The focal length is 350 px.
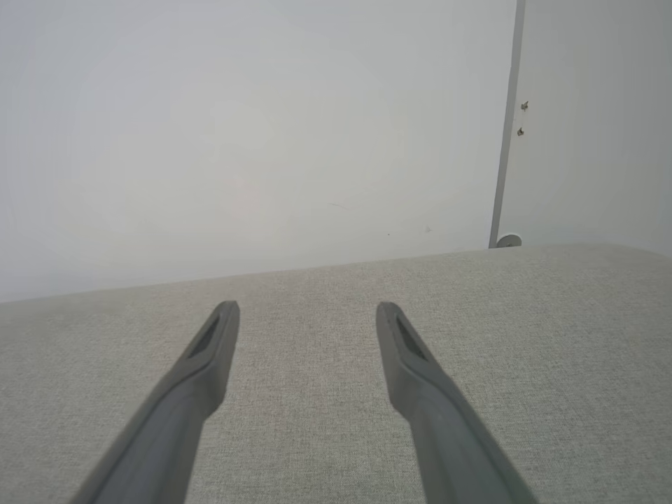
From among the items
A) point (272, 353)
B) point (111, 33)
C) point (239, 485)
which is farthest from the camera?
point (111, 33)

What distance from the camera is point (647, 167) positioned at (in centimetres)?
55.4

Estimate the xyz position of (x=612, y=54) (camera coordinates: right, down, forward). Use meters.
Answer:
(0.365, -0.262, 0.472)

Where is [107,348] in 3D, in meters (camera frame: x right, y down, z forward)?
(-0.223, 0.095, 0.315)

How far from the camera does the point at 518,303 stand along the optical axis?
0.31 meters

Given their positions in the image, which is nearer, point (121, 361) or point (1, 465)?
point (1, 465)

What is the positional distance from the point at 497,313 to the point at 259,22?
1.337 ft

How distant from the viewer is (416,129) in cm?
47.3

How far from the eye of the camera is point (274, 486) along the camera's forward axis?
198mm

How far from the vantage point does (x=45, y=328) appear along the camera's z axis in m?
0.36

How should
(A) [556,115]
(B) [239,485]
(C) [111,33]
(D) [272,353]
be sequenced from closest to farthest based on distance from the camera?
(B) [239,485], (D) [272,353], (C) [111,33], (A) [556,115]

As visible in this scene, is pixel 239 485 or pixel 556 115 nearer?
pixel 239 485

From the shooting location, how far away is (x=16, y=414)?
0.836 ft

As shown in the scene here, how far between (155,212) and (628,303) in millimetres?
572

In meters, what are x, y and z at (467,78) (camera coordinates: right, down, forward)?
(0.165, -0.218, 0.445)

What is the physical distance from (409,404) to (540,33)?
0.55 m

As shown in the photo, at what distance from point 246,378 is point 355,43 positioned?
394 mm

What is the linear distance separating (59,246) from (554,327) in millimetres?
677

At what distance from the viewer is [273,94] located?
1.436 ft

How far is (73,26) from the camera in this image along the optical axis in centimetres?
38.2

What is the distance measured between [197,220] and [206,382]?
48.9 centimetres

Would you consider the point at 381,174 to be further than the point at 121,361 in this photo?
Yes

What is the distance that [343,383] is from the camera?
25.4 cm
